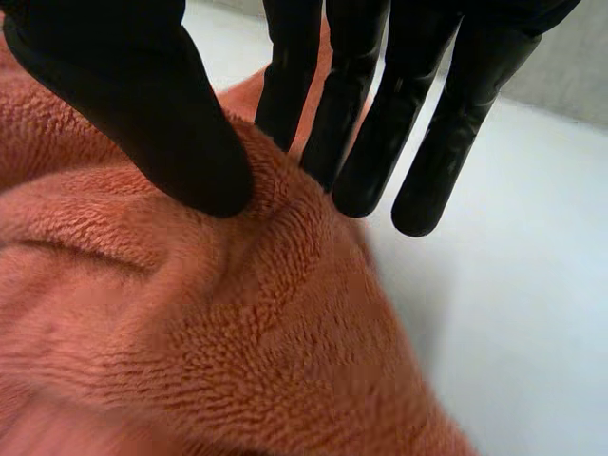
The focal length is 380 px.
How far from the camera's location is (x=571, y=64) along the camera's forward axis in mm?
533

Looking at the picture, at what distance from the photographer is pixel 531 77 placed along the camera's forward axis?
0.564 m

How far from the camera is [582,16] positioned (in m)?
0.505

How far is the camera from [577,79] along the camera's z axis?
53.7 cm

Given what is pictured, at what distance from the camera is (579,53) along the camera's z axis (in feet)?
1.718

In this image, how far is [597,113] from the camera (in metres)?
0.542

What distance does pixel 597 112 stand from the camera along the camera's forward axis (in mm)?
541
